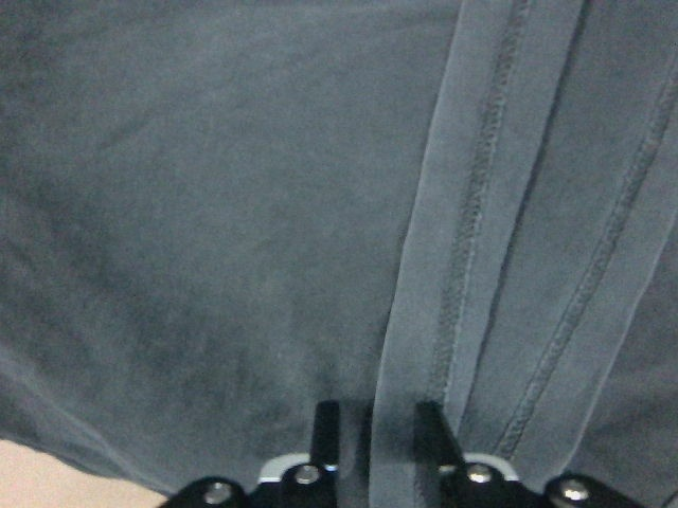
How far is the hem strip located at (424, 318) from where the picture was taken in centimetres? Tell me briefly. Roughly 16.5 cm.
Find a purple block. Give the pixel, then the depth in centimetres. I don't see any purple block in this image.
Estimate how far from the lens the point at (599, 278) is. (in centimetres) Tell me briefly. Looks like 16.4 cm.
